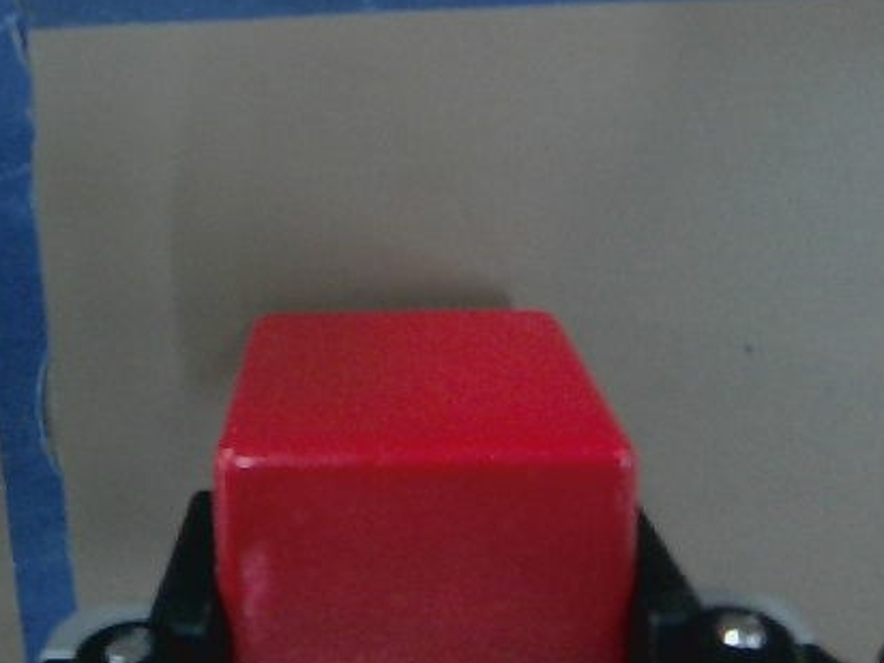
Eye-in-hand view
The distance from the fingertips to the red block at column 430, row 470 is 2 in.
